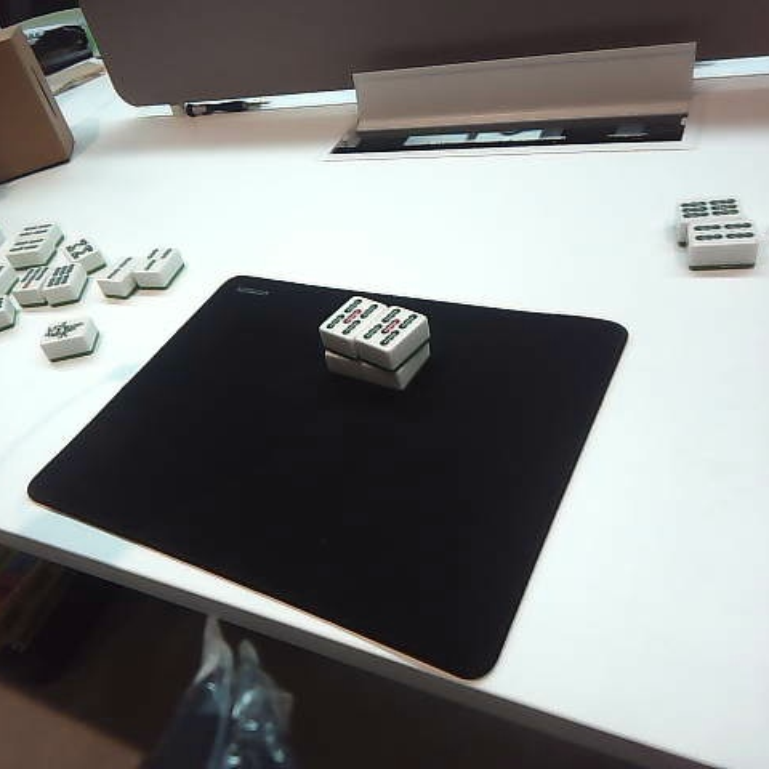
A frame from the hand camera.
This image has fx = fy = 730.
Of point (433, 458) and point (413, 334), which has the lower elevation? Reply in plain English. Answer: It's point (433, 458).
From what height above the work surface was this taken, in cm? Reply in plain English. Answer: It's 35.9 centimetres up.
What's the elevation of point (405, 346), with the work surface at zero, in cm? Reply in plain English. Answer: Its height is 3.8 centimetres.
